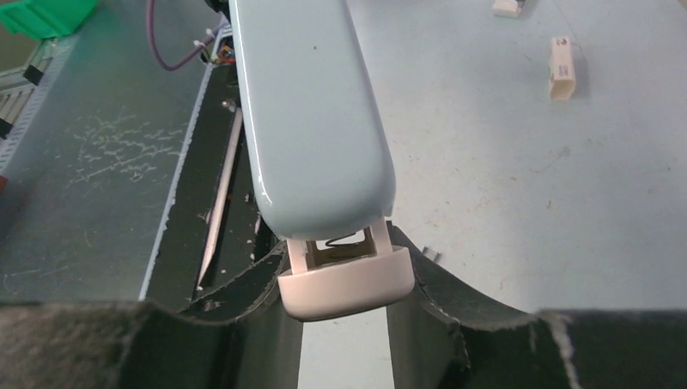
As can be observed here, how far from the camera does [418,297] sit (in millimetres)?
82

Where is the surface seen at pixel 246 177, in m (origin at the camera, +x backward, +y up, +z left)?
(-0.427, 0.020, 0.112)

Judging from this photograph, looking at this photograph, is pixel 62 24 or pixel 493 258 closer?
pixel 493 258

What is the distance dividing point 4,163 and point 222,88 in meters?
0.39

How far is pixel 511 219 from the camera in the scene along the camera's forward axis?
12.45 inches

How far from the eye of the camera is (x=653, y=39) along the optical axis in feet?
1.17

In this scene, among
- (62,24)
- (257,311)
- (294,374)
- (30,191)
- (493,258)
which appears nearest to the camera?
(257,311)

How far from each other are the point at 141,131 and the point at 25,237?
20.0cm

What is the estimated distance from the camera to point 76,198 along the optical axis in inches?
19.47

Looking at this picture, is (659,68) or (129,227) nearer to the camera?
(659,68)

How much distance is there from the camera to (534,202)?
317mm

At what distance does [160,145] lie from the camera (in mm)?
496

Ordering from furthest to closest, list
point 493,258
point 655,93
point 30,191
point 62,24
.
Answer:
point 62,24 → point 30,191 → point 655,93 → point 493,258

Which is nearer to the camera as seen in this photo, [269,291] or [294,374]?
[269,291]

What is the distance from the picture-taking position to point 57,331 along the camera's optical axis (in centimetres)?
3.3

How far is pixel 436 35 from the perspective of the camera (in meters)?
0.45

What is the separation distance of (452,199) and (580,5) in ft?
0.91

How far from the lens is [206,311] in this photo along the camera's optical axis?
0.07 meters

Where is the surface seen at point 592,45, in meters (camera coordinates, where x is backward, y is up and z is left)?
(-0.374, 0.155, -0.258)

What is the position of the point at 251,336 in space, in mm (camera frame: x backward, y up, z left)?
(-64, -24, 16)

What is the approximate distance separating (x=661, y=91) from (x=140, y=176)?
575 millimetres

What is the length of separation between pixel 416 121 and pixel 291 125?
336 millimetres

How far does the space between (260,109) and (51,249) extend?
1.718 feet
